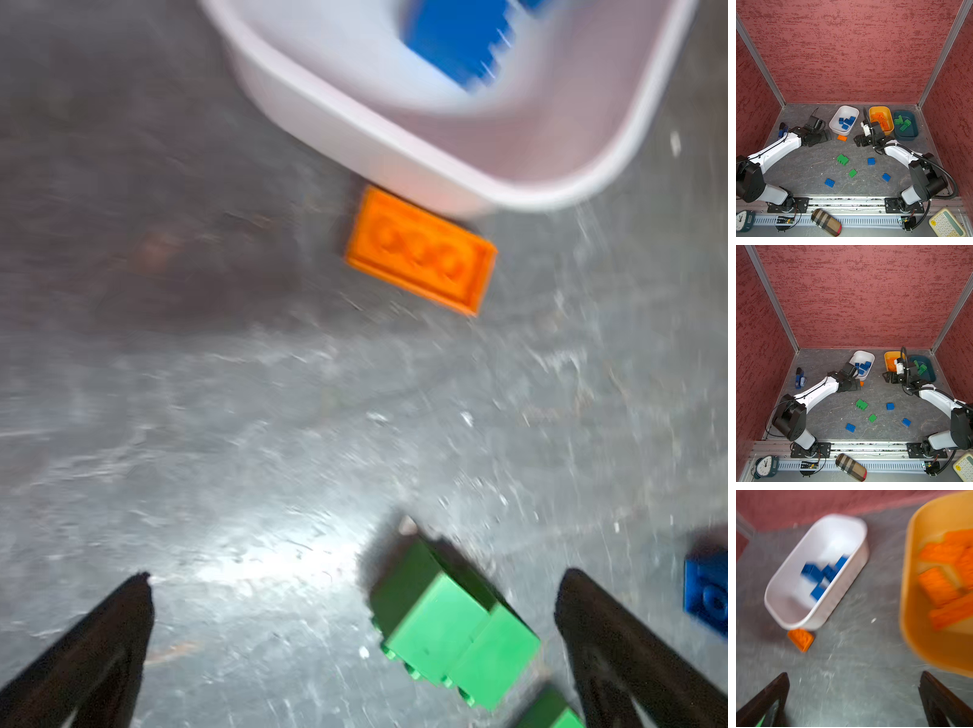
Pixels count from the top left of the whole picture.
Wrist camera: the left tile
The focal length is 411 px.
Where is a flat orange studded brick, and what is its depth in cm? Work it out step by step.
Pixel: (421, 252)
Edge pixels: (353, 223), (489, 280)
Apparent size = √((489 - 353)² + (280 - 223)²) = 147 px
Real size ≈ 6.8 cm
Distance = focal length · real size / apparent size = 411 · 6.8 / 147 = 19.0 cm
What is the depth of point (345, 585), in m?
0.20
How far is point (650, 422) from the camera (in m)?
0.23
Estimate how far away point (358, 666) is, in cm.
20.8
